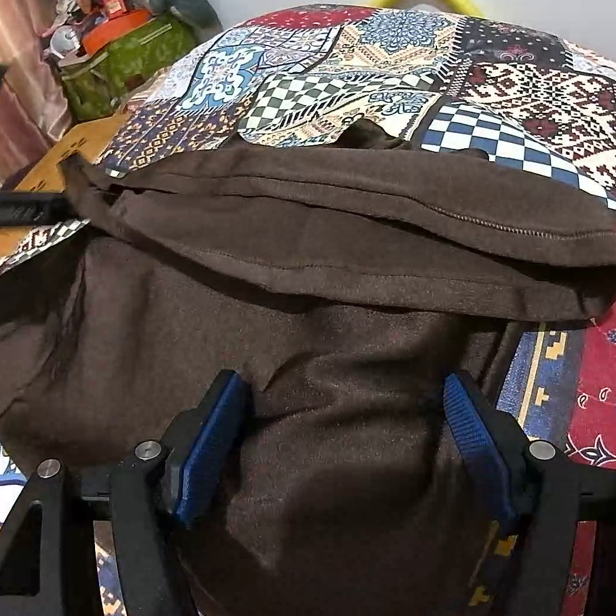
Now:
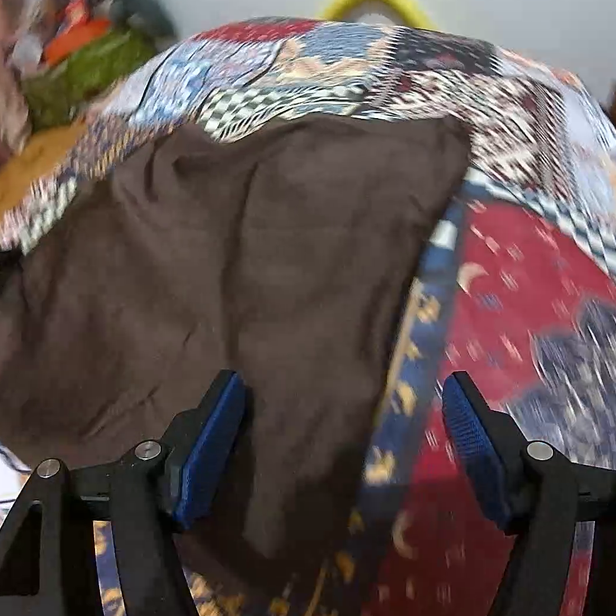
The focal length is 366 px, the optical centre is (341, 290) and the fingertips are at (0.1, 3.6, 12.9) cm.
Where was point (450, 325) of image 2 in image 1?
[580, 364]
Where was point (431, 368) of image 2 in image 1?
[559, 414]
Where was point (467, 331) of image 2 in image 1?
[596, 372]
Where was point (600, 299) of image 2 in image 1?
out of view
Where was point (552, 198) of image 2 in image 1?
out of view
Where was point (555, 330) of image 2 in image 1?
out of view
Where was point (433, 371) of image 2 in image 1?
[561, 417]
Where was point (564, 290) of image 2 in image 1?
out of view
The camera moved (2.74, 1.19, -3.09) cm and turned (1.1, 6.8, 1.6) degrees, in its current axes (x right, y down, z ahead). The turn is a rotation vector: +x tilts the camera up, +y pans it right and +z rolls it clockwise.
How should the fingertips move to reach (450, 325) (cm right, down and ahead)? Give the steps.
In image 1: (580, 364)
Lens distortion: too large to triangulate
Depth by eye ≈ 15.0 cm
Right of the camera = (x - centre x) · depth / focal length = (450 - 341) · 15.0 / 366 = 4.5 cm
Down from the camera = (y - centre y) · depth / focal length = (325 - 290) · 15.0 / 366 = 1.4 cm
Offset = (right, down, depth) - fingertips = (4.5, 1.4, 15.0) - (0.1, 3.6, 12.9) = (4.4, -2.2, 2.1) cm
Between the fingers? no
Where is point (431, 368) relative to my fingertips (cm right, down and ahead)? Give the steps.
In image 1: (559, 414)
Lens distortion: too large to triangulate
Depth by eye ≈ 14.0 cm
Right of the camera ≈ 3.6 cm
Down from the camera ≈ 3.1 cm
Offset = (right, down, depth) - fingertips = (3.6, 3.1, 14.0) - (0.1, 3.6, 12.9) = (3.5, -0.5, 1.1) cm
Between the fingers? maybe
